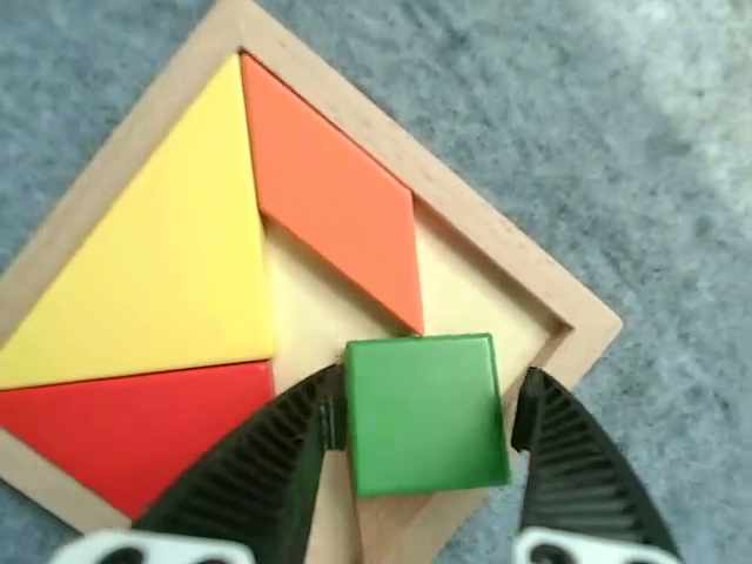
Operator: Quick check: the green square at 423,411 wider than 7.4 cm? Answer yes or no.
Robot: No.
